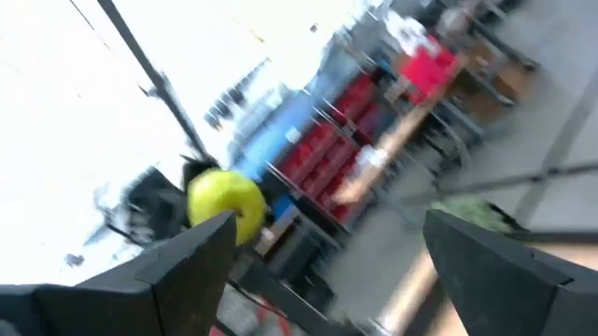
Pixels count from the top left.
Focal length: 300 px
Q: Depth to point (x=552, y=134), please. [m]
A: Looks like 2.17 meters.
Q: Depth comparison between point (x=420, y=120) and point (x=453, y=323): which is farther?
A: Point (x=420, y=120).
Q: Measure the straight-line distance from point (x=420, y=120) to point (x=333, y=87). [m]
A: Looks like 2.55 meters.
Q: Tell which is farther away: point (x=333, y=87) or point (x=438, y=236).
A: It's point (x=333, y=87).
